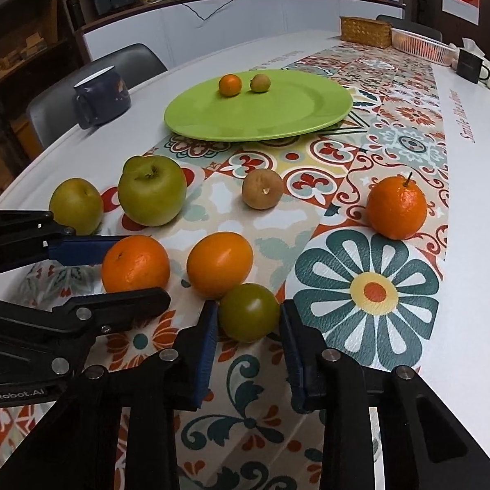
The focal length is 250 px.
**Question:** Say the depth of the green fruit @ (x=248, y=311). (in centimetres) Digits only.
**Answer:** 10.7

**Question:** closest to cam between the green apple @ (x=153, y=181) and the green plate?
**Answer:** green apple

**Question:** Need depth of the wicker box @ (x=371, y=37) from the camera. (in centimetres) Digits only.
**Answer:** 55.3

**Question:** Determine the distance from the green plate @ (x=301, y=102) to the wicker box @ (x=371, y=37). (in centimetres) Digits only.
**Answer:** 66.4

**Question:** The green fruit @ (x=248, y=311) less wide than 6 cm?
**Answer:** yes

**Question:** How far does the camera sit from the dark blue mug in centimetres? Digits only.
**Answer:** 30.3

